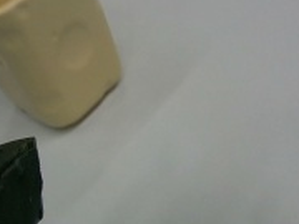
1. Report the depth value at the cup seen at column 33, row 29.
22.7 cm
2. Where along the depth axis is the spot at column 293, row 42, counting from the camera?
30.7 cm
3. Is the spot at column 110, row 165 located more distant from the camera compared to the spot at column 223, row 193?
yes
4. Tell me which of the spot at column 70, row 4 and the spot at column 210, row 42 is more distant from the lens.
the spot at column 210, row 42
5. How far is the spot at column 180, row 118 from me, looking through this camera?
27.9 cm
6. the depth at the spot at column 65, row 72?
26.0 cm
